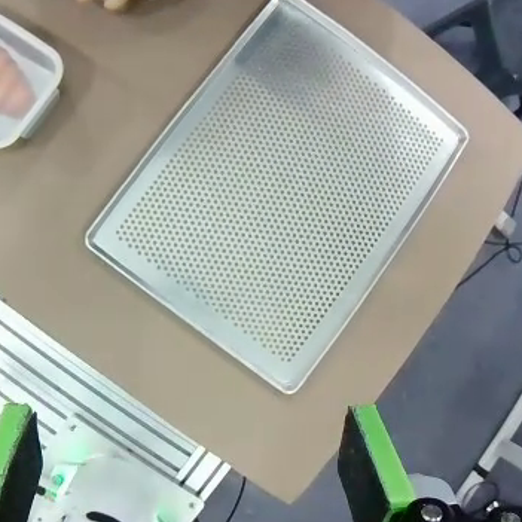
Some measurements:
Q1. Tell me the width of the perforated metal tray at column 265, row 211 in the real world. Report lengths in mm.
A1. Around 309 mm

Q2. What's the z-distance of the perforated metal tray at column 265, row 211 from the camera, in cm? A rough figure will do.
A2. Around 62 cm

